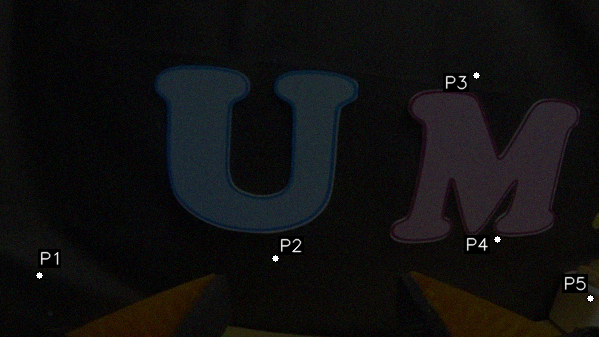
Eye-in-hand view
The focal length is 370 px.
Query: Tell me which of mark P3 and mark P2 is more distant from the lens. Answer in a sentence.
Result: My answer is mark P2.
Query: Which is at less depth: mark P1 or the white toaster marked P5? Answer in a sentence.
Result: The white toaster marked P5 is the nearer one.
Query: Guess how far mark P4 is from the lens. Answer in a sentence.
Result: I'd estimate 0.604 m.
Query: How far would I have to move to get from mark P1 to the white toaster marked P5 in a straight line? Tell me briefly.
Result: About 1.181 m apart.
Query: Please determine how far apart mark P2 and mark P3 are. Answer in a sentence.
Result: The distance is about 0.515 m.
